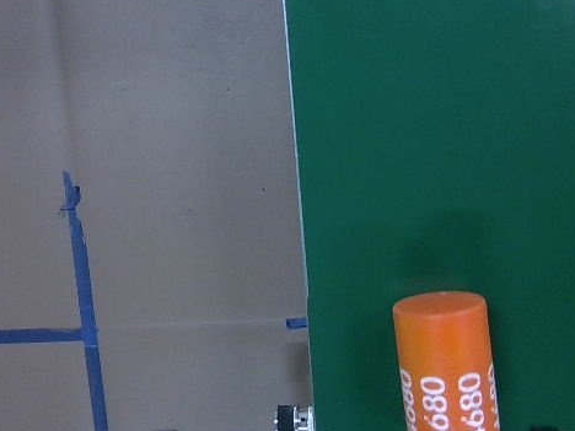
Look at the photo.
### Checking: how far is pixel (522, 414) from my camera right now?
It's roughly 11.7 inches from the lens.

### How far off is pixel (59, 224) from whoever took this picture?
Around 15.5 inches.

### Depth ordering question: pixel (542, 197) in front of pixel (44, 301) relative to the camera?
yep

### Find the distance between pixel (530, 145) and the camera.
Depth: 11.1 inches.

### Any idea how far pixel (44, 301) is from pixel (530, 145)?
Around 12.9 inches.

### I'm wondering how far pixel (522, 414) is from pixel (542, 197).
Estimated: 4.6 inches.

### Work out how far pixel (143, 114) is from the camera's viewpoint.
14.9 inches.

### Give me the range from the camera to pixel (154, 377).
I'd say 15.6 inches.

